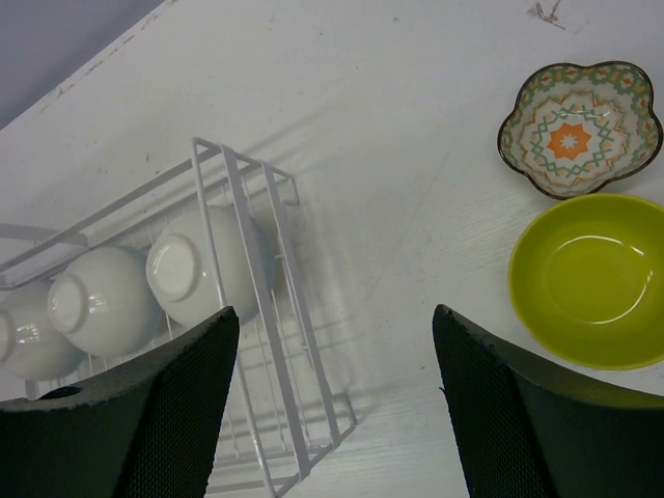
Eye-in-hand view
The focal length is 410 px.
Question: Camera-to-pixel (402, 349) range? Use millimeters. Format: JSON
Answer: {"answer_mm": 361}

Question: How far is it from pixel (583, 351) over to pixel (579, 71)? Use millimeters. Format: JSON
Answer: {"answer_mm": 195}

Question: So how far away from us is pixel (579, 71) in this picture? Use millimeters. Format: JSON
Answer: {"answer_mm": 283}

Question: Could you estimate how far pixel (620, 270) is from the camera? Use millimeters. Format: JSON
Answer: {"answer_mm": 289}

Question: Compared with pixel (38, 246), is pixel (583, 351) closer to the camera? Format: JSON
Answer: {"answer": true}

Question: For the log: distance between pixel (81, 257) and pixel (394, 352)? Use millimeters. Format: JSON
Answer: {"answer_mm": 323}

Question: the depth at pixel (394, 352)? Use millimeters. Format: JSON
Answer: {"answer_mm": 363}

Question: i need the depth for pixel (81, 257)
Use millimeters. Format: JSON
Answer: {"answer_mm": 406}

